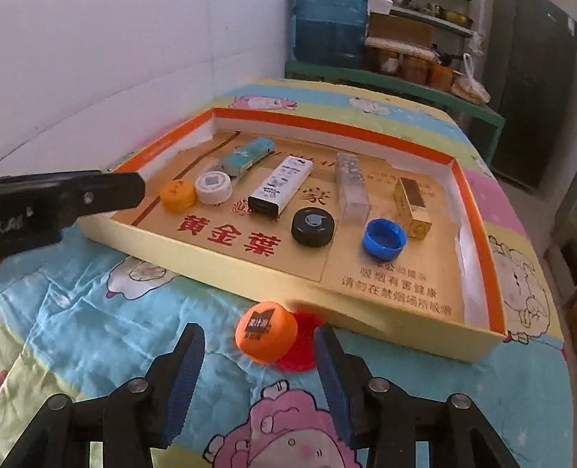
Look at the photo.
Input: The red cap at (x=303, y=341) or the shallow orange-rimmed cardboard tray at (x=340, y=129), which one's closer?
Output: the red cap
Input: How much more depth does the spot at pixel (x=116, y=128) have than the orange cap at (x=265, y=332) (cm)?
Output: 17.1 cm
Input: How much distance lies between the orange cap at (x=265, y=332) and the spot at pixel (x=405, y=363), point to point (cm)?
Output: 8.0 cm
